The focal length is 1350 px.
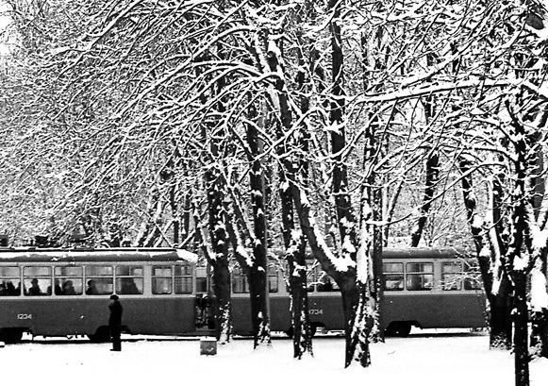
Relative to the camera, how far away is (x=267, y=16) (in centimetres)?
2582

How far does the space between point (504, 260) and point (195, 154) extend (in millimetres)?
8278

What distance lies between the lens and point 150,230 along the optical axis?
5400 centimetres

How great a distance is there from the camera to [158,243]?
5477cm

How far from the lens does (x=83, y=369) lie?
2907 centimetres

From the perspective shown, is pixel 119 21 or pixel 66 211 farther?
pixel 66 211

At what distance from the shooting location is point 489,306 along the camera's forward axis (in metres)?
36.4

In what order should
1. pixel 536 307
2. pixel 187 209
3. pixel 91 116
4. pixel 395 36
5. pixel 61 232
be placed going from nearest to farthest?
pixel 395 36 < pixel 536 307 < pixel 91 116 < pixel 187 209 < pixel 61 232

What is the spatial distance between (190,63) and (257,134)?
5191 mm

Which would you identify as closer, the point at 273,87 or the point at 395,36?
the point at 395,36

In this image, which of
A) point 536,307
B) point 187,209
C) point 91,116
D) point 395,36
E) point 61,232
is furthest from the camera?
point 61,232

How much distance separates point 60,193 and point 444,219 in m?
15.9

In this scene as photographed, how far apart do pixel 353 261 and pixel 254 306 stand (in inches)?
356

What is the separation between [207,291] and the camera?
45.7m

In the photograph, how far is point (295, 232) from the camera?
1358 inches

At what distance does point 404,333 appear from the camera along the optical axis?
47.7 m

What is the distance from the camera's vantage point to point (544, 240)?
23550mm

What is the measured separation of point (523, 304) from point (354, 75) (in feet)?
36.7

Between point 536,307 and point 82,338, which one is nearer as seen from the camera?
point 536,307

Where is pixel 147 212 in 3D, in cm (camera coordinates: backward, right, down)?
(-4561, -427, 67)

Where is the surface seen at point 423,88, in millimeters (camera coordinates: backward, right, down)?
(-16253, 1791, -1257)

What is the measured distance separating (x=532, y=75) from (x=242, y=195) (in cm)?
2229

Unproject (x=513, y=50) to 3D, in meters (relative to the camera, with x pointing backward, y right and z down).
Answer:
(-17.08, 3.02, -1.80)
